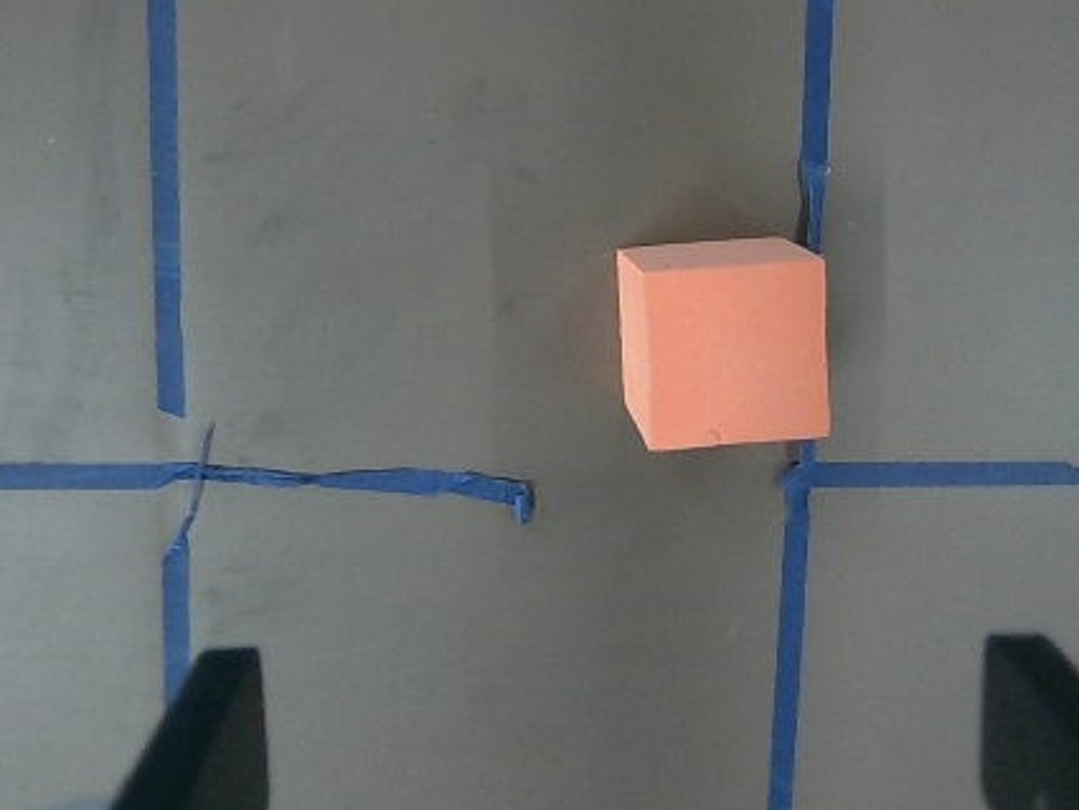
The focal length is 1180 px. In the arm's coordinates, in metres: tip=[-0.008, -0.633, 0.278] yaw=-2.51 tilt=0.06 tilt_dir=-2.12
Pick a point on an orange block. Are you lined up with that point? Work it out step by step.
Orange block: at (724, 346)
Where the gripper would land: (525, 342)
Offset right in the picture ≈ 0.063 m
Offset up in the picture ≈ 0.006 m
Picture right, in the arm's axes = (cos(yaw), sin(yaw)) = (cos(-2.51), sin(-2.51)) = (-0.807, -0.590)
Picture up, in the arm's axes = (-sin(yaw), cos(yaw)) = (0.590, -0.807)
Move = offset right × picture right + offset up × picture up = 0.063 × (-0.807, -0.590) + 0.006 × (0.590, -0.807) = (-0.047, -0.042) m
Target = tip + move = (-0.008, -0.633) + (-0.047, -0.042) = (-0.055, -0.675) m
Distance to move = √((-0.047)² + (-0.042)²) = 0.063 m
Lined up (within 0.02 m)? 0.063 ≥ 0.02, so no
